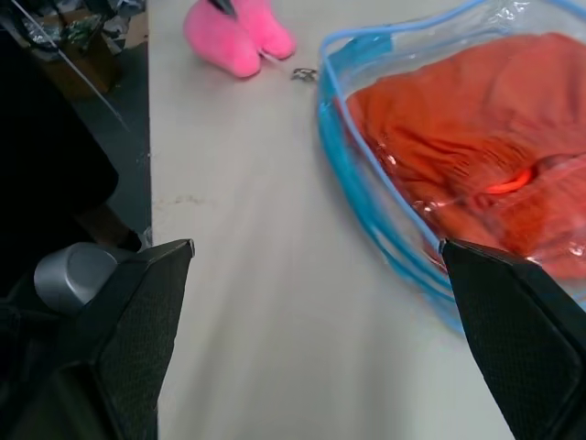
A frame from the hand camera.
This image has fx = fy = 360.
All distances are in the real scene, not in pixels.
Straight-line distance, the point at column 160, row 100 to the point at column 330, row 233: 260 mm.
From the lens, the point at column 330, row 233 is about 240 mm away.
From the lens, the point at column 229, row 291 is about 233 mm away.
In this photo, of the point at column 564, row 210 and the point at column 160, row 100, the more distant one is the point at column 160, row 100.
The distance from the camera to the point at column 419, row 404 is 171 mm.
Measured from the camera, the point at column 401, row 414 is 170 mm away.
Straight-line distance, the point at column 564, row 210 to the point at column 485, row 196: 36 mm.
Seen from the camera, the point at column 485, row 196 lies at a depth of 191 mm.
